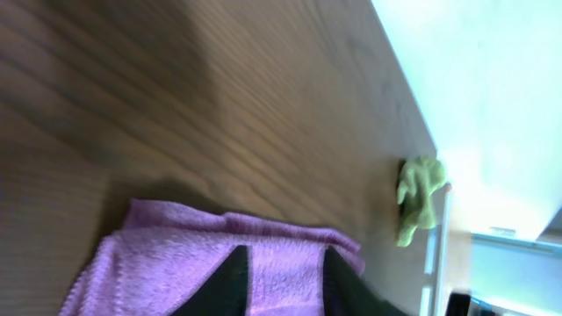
Please tell me the depth of the spot at pixel x=399, y=104 as seen from the camera. [inches] A rough figure will do. Write numbers in words. twenty-two inches
What distance separates the spot at pixel x=207, y=119 from the camera in inches? A rough figure will do. Write numbers in words. eight inches
How far is the spot at pixel x=540, y=198 from me, looking through this camera in inches? A rough figure will do. Write numbers in words. forty-six inches
What margin of depth does the spot at pixel x=349, y=215 have over the spot at pixel x=248, y=227 in inches? A rough figure will do. Write numbers in words. six inches
the depth at the spot at pixel x=132, y=237 in inches? A rough figure will do. Write numbers in words. six inches
How far apart, point to point, are the spot at pixel x=207, y=119 and the spot at pixel x=399, y=104 in inches? A rough figure will do. Write numbers in words. nineteen inches
Find the real distance, not the image one, between the spot at pixel x=248, y=227 and the spot at pixel x=349, y=215. [inches] A rough figure will do. Write numbers in words. eight inches
